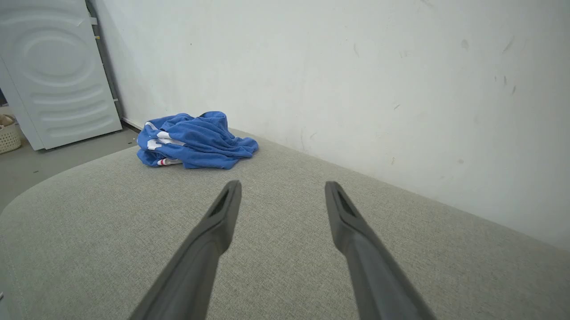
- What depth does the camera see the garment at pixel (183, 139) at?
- I'd say 39.1 centimeters.
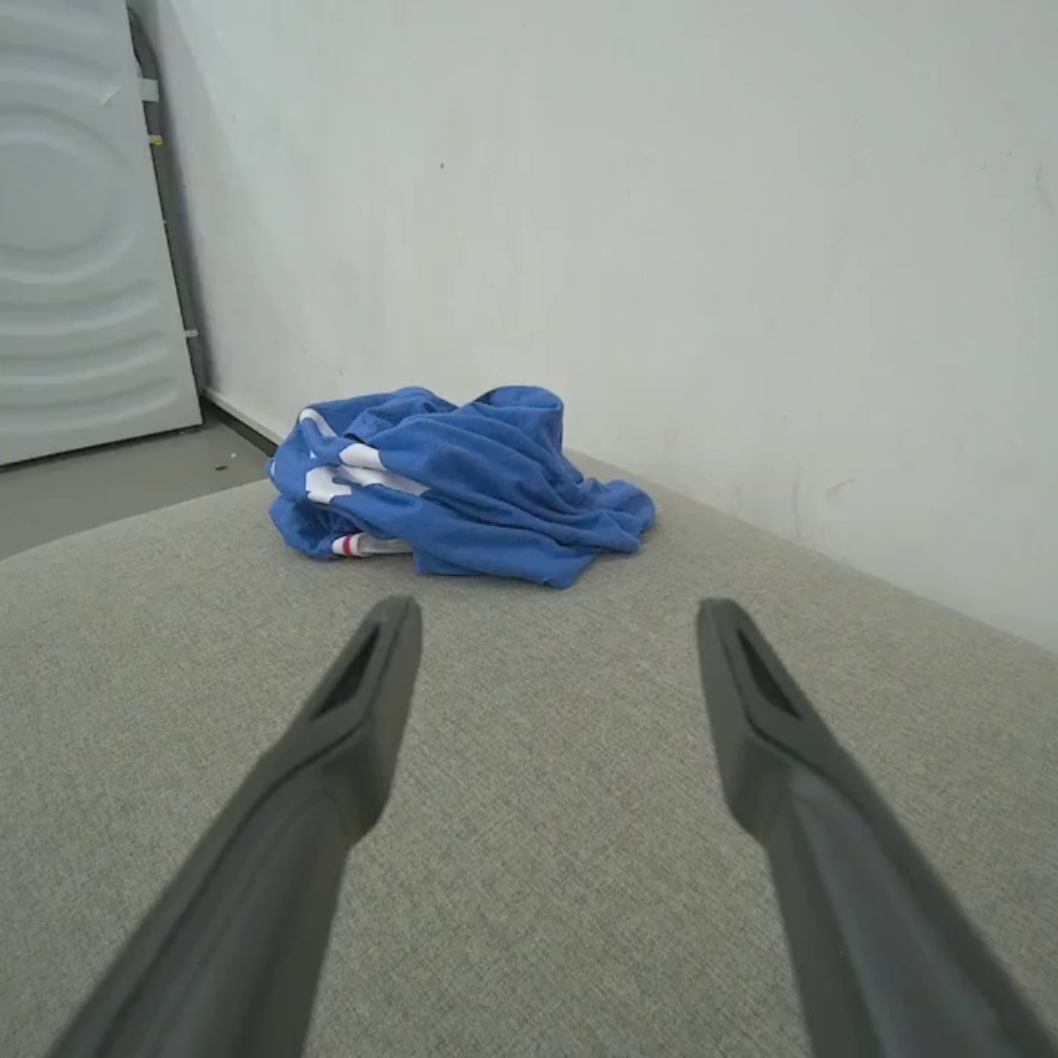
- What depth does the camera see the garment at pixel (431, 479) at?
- I'd say 38.7 centimeters.
